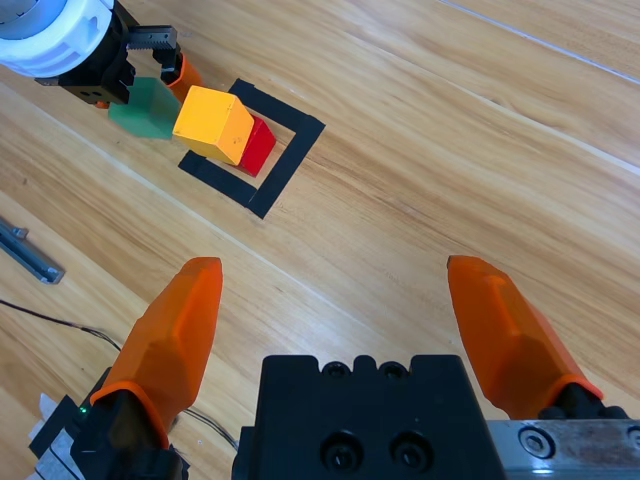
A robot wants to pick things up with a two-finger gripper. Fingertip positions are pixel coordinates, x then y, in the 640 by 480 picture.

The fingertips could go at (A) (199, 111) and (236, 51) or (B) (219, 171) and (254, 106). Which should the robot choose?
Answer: B

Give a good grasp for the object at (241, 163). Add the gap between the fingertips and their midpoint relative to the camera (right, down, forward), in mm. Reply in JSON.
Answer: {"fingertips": [[218, 184], [232, 86]], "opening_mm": 84, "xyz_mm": [-75, -90, 311]}

